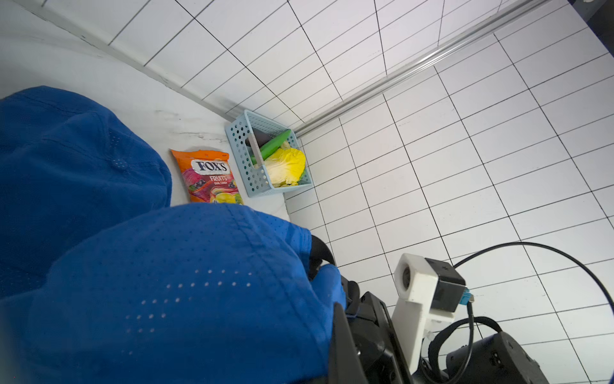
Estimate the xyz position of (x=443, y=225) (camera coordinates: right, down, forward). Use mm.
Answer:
(369, 90, 627)

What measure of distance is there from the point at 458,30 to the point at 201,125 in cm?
74.8

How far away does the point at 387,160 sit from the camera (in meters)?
0.710

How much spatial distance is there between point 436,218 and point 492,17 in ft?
1.831

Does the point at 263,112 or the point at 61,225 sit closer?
the point at 61,225

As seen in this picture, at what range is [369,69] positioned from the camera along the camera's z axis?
2.195 feet

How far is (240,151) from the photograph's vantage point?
562mm

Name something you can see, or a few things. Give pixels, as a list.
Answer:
- cap (149,282)

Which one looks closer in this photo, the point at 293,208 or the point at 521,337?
the point at 521,337

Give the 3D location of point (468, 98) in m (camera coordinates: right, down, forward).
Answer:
(0.451, -0.264, 0.639)

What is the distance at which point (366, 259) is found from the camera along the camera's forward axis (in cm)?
70.0

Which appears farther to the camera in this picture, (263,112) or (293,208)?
(293,208)

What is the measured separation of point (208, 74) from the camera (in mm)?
506

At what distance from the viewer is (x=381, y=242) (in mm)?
688

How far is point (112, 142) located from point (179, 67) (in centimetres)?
29.2

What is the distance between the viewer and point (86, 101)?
25.9cm

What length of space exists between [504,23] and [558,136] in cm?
33.2

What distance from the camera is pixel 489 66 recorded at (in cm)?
62.6
